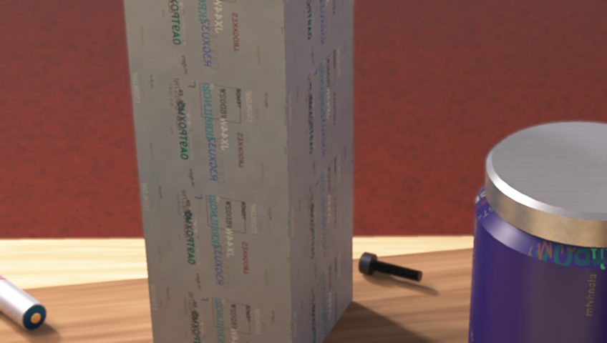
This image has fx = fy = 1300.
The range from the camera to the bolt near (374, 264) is 25.8 inches.
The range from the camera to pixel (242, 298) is 22.4 inches.
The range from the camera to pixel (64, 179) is 102.6 inches.
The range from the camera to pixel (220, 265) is 22.3 inches.
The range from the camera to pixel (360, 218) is 96.4 inches.
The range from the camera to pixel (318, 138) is 21.9 inches.
